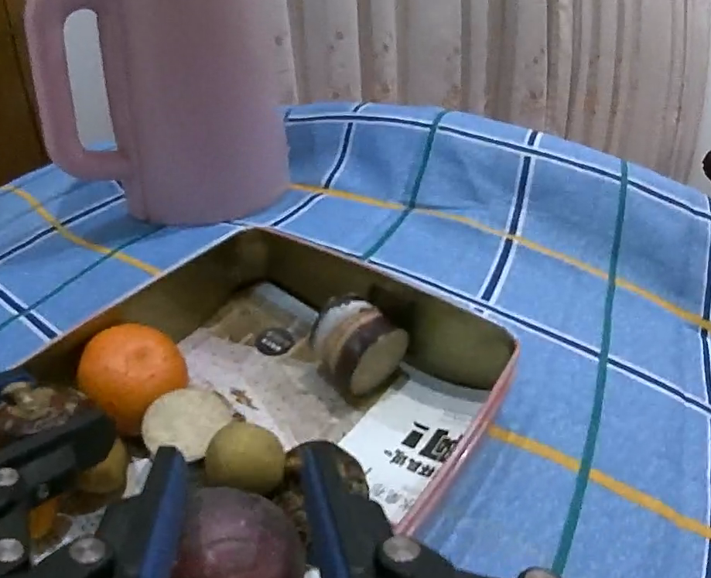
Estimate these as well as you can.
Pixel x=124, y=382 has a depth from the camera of 15.8 centimeters.
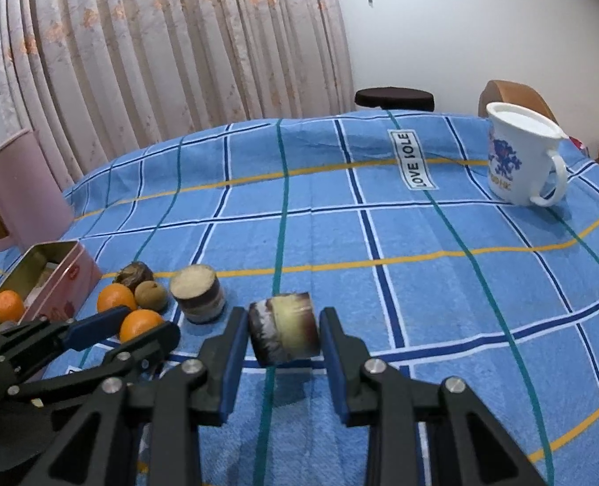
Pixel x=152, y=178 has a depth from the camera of 36.3 centimeters.
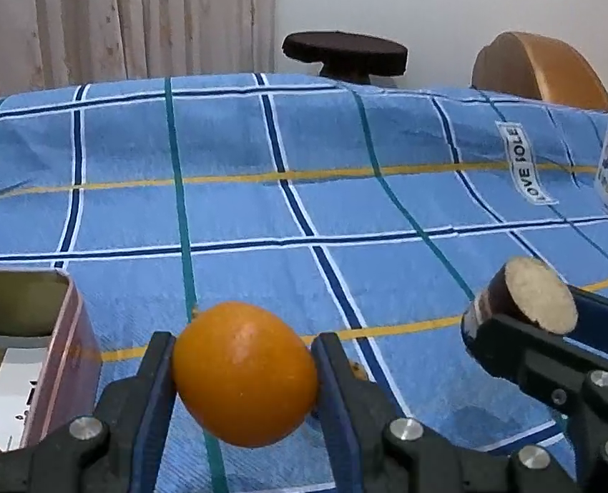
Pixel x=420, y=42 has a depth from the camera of 230.3 centimeters.
